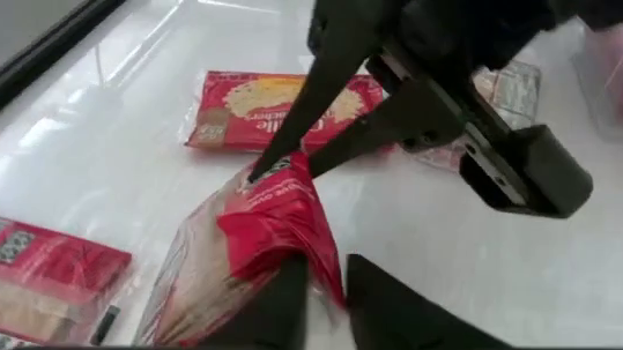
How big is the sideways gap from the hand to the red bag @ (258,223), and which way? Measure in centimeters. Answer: left: 2.2 cm
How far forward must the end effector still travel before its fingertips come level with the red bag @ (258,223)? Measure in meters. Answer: 0.019 m
